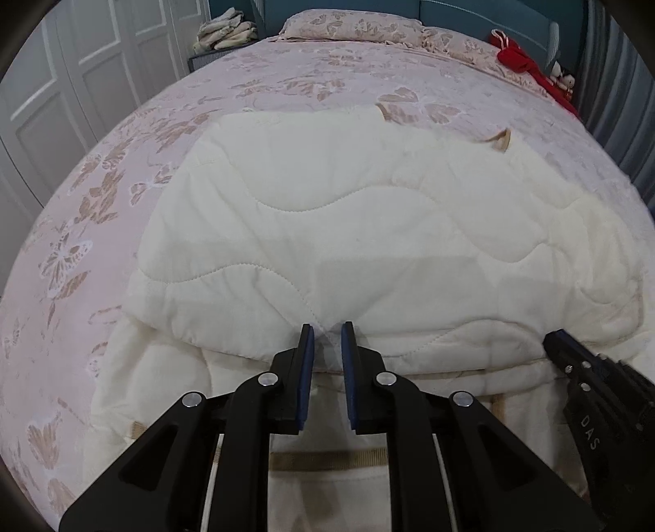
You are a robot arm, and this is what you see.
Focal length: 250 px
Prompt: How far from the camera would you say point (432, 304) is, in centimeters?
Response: Maybe 11.7 cm.

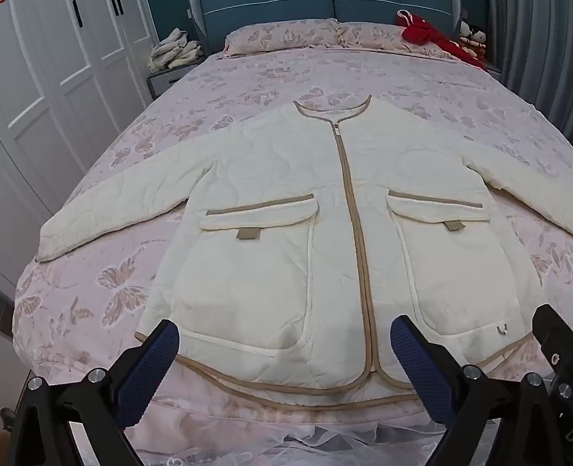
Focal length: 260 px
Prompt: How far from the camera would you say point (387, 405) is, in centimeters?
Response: Maybe 20.4 cm.

